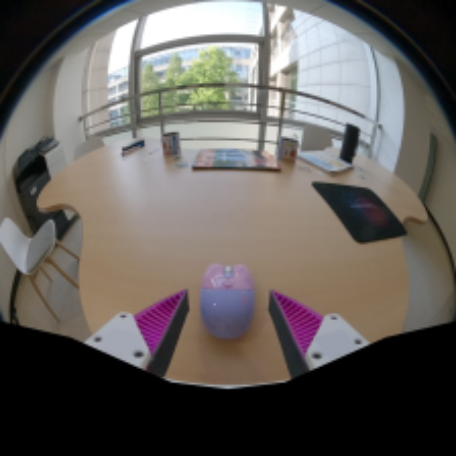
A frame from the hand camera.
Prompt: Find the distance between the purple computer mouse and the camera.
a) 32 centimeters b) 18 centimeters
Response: b)

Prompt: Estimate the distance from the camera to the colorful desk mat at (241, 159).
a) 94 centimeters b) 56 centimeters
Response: b)

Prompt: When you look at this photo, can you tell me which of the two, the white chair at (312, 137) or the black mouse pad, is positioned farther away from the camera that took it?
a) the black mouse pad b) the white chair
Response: b)

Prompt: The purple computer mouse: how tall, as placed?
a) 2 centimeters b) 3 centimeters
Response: b)

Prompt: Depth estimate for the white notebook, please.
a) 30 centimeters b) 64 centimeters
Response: b)

